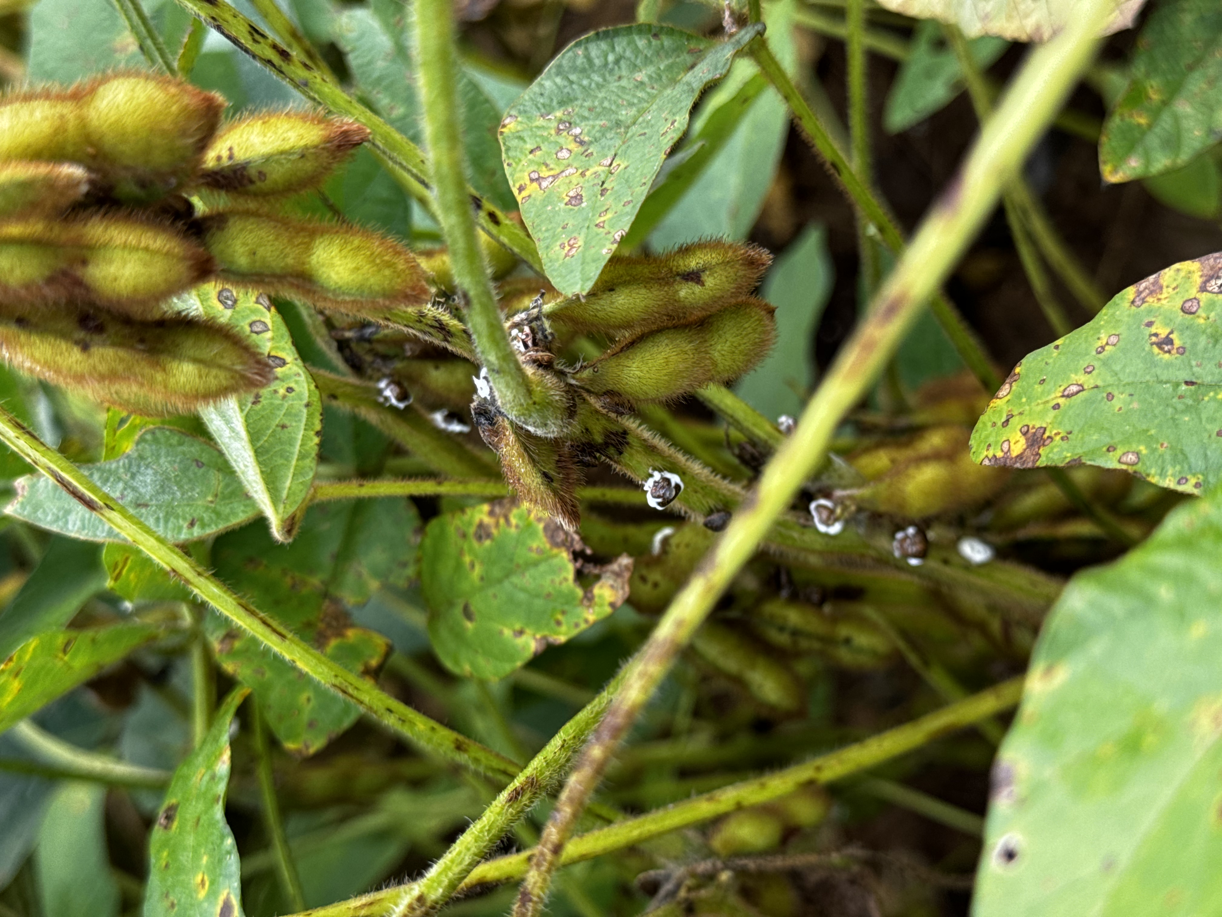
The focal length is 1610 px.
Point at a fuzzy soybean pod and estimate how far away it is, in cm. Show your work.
Pixel: (315, 262)
Endpoints: (203, 235), (430, 291)
Span in the image = sqrt((430 - 203)^2 + (291 - 235)^2) = 234 px
Physical span ≈ 3.2 cm
Distance = focal length * physical span / span in the image = 1610 * 3.2 / 234 = 22.0 cm
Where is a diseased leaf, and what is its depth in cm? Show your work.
Pixel: (601, 138)
Endpoints: (540, 256), (670, 28)
Span in the image = sqrt((670 - 540)^2 + (256 - 28)^2) = 262 px
Physical span ≈ 4.0 cm
Distance = focal length * physical span / span in the image = 1610 * 4.0 / 262 = 24.6 cm
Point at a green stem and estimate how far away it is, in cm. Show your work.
Pixel: (871, 210)
Endpoints: (754, 42), (996, 387)
Span in the image = sqrt((996 - 754)^2 + (387 - 42)^2) = 421 px
Physical span ≈ 7.4 cm
Distance = focal length * physical span / span in the image = 1610 * 7.4 / 421 = 28.3 cm
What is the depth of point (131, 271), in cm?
20.5
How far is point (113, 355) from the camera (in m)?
0.21
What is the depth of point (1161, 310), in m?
0.24
